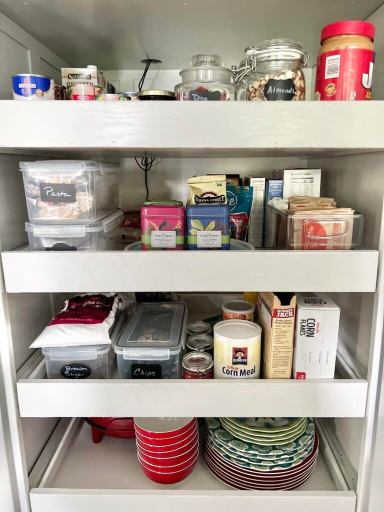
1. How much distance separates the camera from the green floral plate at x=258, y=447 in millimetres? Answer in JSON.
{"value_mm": 1171}
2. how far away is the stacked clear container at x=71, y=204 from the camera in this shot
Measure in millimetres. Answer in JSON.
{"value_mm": 1081}
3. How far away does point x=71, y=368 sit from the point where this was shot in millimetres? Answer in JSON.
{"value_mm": 1154}
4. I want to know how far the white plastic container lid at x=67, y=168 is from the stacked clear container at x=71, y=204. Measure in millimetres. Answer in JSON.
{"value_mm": 76}
